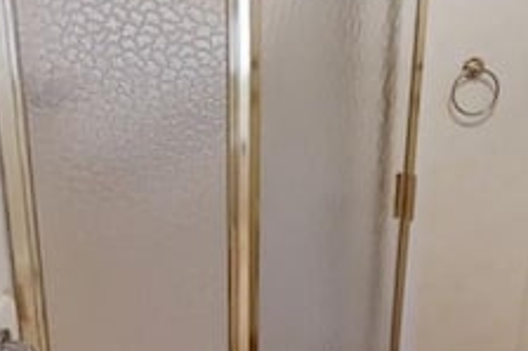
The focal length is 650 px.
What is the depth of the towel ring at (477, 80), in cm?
222.1
